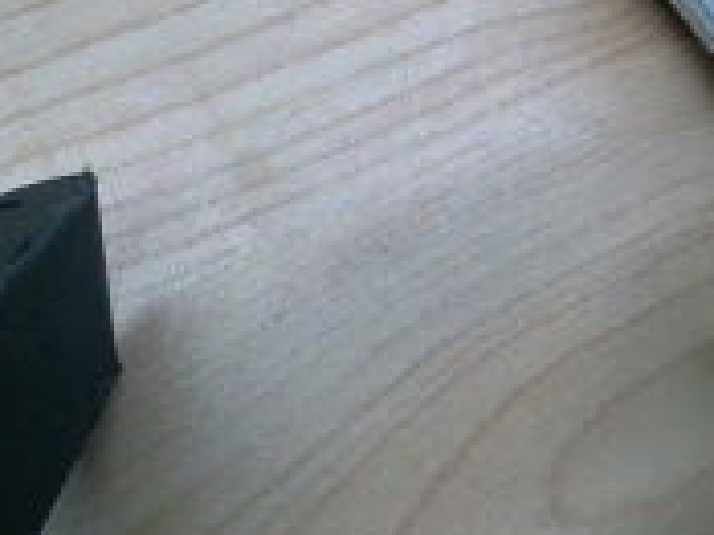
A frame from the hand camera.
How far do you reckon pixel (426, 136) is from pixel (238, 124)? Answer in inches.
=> That's roughly 1.0 in.
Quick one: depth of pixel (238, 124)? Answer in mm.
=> It's 119 mm away.
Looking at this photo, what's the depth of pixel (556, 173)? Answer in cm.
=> I'd estimate 11.6 cm.
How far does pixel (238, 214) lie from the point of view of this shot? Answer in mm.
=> Around 113 mm.
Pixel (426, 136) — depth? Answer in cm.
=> About 11.8 cm from the camera.
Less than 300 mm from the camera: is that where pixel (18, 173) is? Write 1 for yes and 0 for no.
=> 1
